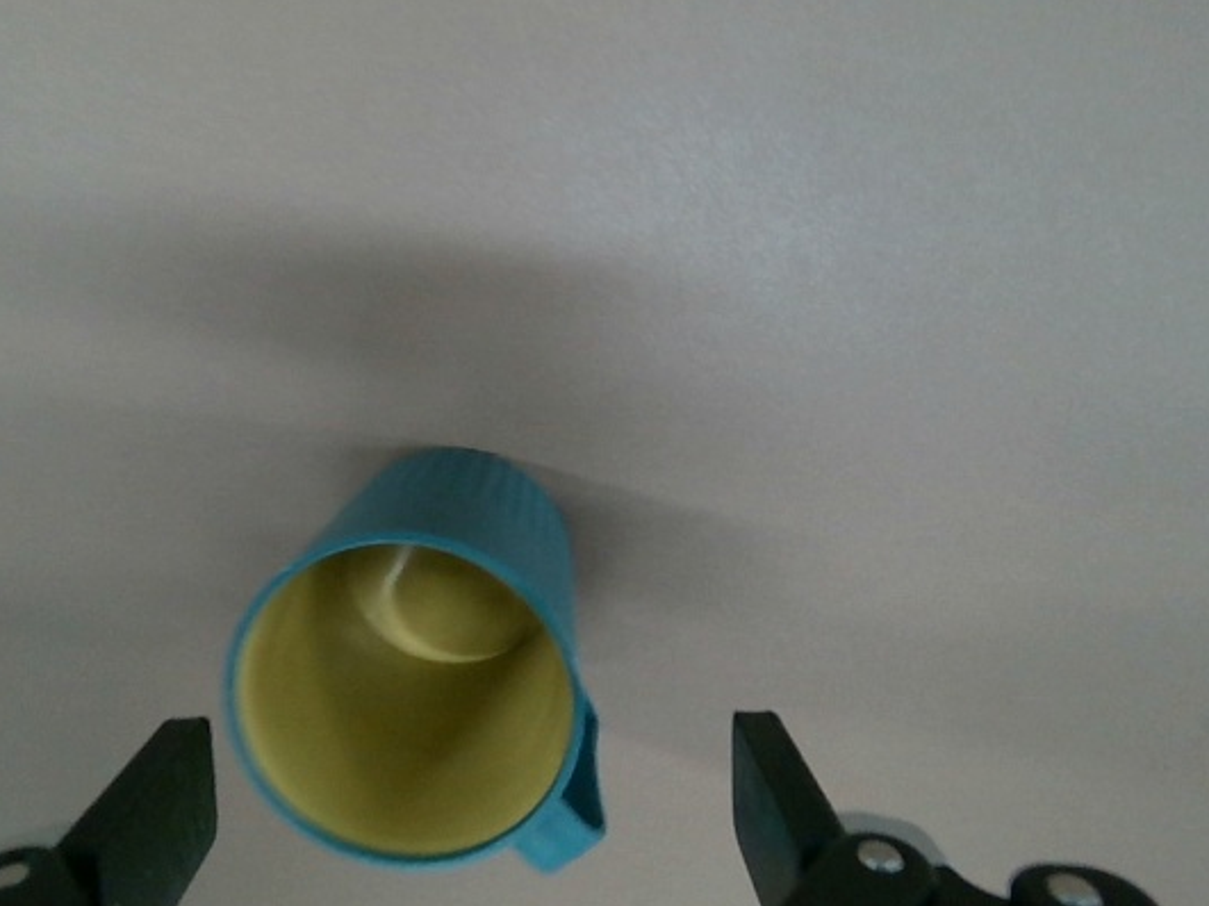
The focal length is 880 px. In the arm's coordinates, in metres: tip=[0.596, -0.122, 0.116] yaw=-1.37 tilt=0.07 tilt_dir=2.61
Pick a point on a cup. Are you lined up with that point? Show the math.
Cup: pixel (367, 643)
Going straight down, the gripper lands at: (512, 534)
Gap right in the image ~ -0.044 m
Gap up in the image ~ -0.032 m
Image right, in the arm's axes = (cos(yaw), sin(yaw)) = (cos(-1.37), sin(-1.37)) = (0.199, -0.980)
Image up, in the arm's axes = (-sin(yaw), cos(yaw)) = (0.980, 0.199)
Move = gap right * image right + gap up * image up = -0.044 * (0.199, -0.980) + (-0.032) * (0.980, 0.199) = (-0.040, 0.037) m
Target = tip + move = (0.596, -0.122) + (-0.040, 0.037) = (0.556, -0.085) m
Distance to move = sqrt((-0.040)**2 + 0.037**2) = 0.054 m
Lined up (within 0.02 m)? 0.054 >= 0.02, so no
